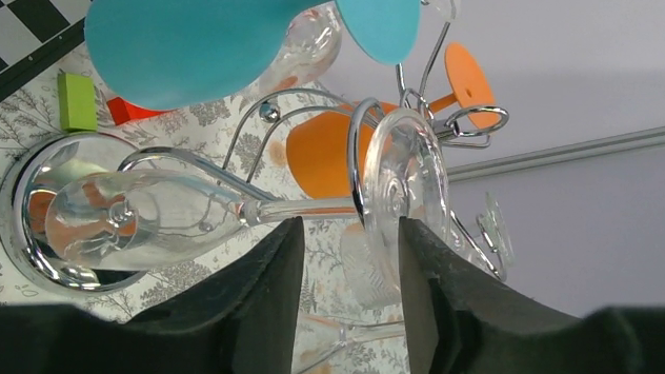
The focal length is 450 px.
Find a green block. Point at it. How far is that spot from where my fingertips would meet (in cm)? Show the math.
Where the fingertips would meet: pixel (354, 228), depth ≈ 14.9 cm
Green block: pixel (75, 84), depth ≈ 40.3 cm
Ahead = object depth − fingertip depth = 40.3 − 14.9 = 25.4 cm
Right of the fingertips ≈ -25.4 cm
Down from the fingertips ≈ -9.6 cm
Straight-line distance = √(ahead² + right² + down²) = √(25.4² + (-25.4)² + (-9.6)²) = 37.2 cm
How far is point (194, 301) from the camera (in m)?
0.080
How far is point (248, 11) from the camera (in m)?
0.222
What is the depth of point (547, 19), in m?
0.677
